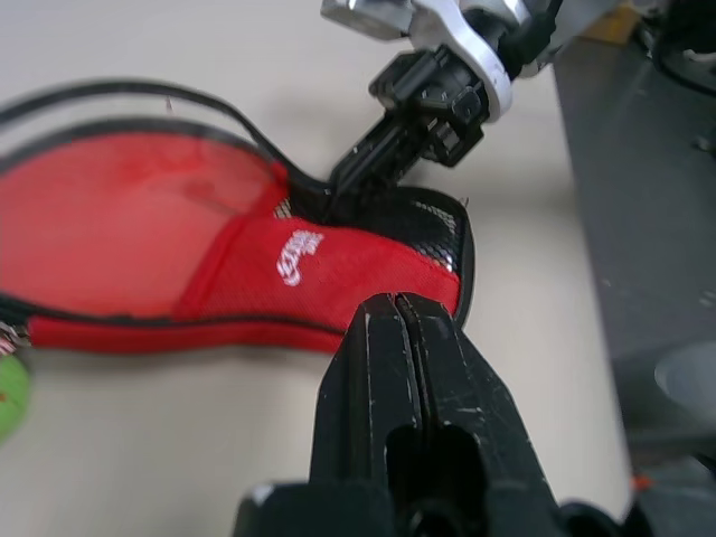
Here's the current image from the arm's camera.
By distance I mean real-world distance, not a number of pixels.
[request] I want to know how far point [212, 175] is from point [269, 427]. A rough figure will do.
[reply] 0.15 m
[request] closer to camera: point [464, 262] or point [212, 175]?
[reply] Point [464, 262]
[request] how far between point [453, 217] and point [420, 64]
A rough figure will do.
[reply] 0.08 m
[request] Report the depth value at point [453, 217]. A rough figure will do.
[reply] 0.24 m
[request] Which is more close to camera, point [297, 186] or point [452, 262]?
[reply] Point [452, 262]
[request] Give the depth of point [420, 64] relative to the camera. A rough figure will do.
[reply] 0.22 m
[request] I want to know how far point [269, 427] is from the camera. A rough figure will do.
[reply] 0.19 m
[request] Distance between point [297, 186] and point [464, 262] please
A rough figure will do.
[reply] 0.11 m
